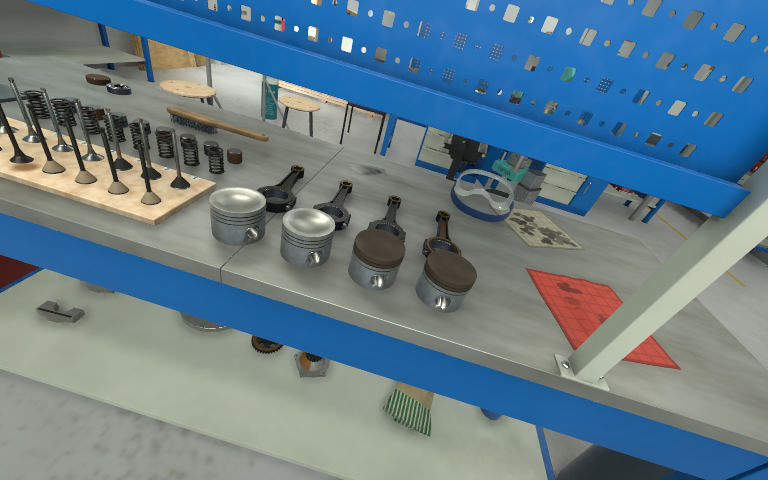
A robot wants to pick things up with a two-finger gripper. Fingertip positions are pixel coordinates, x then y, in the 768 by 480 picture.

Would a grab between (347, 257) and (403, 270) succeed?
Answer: Yes

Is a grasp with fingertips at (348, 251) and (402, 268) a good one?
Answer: Yes

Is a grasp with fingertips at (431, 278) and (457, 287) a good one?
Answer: No

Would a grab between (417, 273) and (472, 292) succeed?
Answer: Yes

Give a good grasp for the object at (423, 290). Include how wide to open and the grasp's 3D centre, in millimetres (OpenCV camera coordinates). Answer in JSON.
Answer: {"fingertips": [[418, 269], [470, 295]], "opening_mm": 90, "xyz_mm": [96, 67, 485]}

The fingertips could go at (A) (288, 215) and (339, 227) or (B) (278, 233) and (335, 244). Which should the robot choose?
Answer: B

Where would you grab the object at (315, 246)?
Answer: [[277, 234], [335, 242]]

